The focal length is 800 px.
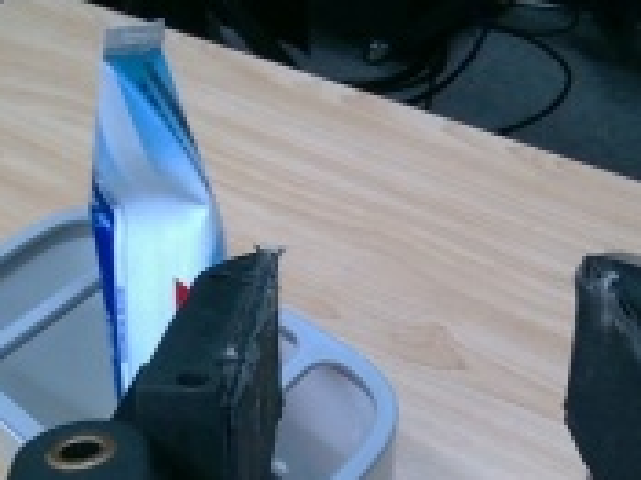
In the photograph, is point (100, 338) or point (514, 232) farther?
point (514, 232)

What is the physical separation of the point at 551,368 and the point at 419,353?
0.200ft

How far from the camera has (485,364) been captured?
0.361 m

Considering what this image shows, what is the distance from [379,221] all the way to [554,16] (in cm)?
169.2

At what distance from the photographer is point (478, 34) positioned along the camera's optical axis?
1.895 metres

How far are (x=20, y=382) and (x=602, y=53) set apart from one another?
5.907 feet

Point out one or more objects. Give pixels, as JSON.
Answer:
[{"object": "holder", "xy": [320, 459]}]

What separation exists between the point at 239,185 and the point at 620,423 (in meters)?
0.398

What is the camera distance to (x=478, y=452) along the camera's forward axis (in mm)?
326

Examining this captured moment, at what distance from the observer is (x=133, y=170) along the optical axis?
223mm

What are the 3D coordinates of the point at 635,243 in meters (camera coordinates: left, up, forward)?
(-0.168, -0.002, 0.416)

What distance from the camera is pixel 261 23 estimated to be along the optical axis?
5.602 feet

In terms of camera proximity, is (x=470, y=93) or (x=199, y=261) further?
(x=470, y=93)

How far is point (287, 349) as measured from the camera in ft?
0.776

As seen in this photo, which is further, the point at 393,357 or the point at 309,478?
the point at 393,357

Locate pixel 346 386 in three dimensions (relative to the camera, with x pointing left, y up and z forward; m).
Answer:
(-0.008, -0.042, 0.226)

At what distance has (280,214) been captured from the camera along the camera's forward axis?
0.452 m

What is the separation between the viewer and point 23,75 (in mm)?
586
